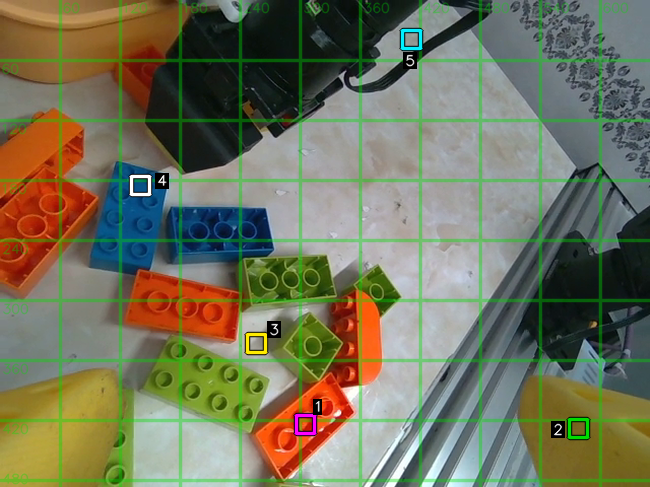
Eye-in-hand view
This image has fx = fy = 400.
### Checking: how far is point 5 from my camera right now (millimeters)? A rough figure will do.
509

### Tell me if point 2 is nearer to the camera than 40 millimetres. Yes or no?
no

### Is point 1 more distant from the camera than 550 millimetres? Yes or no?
no

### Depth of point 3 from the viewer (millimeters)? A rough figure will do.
260

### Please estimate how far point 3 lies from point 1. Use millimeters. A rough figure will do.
59

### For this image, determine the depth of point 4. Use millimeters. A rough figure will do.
243

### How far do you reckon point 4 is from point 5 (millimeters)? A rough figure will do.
419

